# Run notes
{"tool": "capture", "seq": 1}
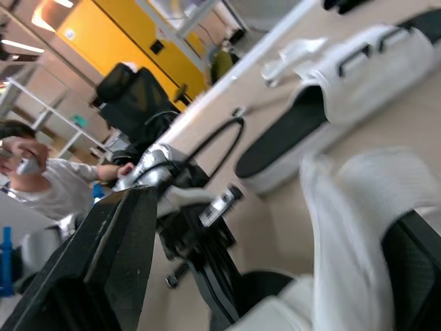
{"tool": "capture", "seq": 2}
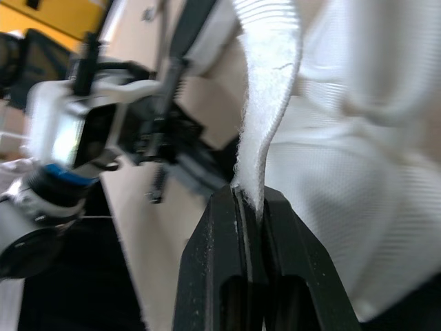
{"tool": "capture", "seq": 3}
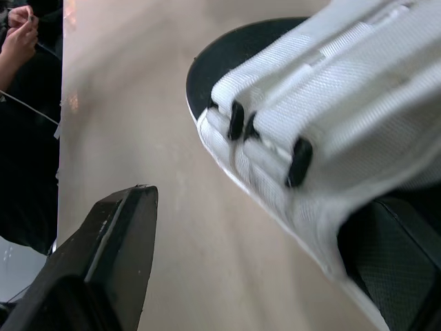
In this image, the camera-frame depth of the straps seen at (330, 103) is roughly 6.9 cm.
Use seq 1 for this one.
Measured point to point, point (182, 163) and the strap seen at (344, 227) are 21.0 cm apart.
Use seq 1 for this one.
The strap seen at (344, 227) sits 7.3 cm from the camera.
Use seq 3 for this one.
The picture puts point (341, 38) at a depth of 8.5 cm.
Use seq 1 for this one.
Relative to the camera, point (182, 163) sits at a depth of 26.9 cm.
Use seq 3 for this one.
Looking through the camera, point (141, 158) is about 19.1 cm away.
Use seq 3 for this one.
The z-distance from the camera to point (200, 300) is 12.3 cm.
